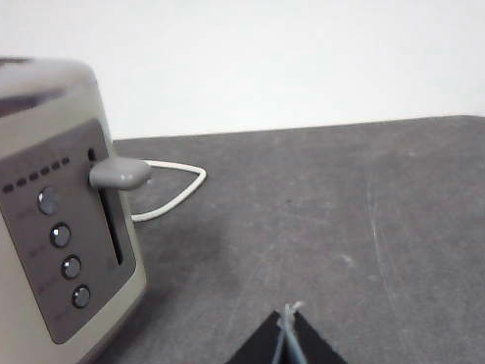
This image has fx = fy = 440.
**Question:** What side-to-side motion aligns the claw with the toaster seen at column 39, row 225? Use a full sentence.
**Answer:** The side offset from the fingertips to the toaster seen at column 39, row 225 works out to 12.8 cm left.

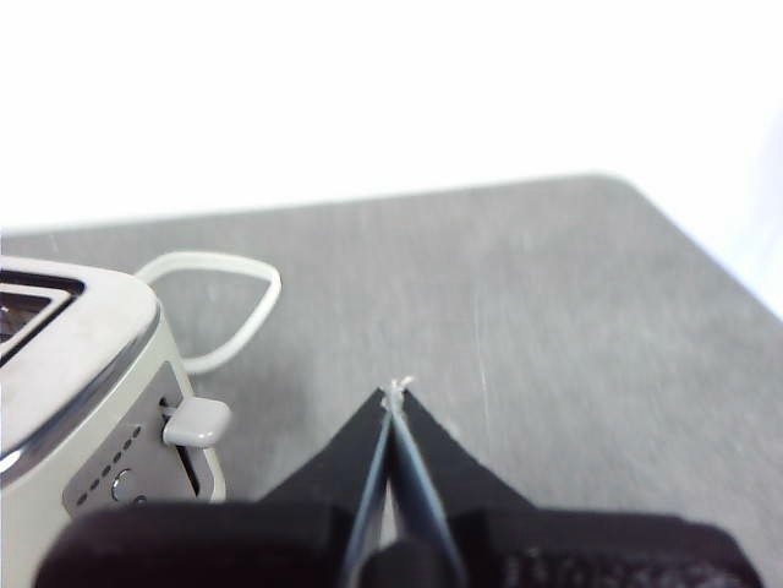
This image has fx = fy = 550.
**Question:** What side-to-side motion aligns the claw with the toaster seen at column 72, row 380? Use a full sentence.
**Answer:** The side offset from the fingertips to the toaster seen at column 72, row 380 works out to 13.8 cm left.

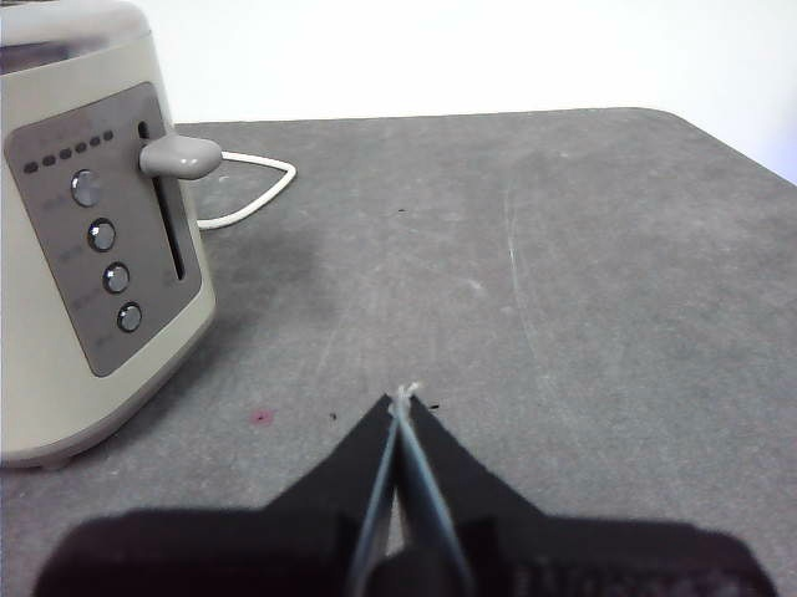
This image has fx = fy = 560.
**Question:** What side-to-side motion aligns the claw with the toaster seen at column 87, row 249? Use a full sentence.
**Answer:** The side offset from the fingertips to the toaster seen at column 87, row 249 works out to 12.7 cm left.

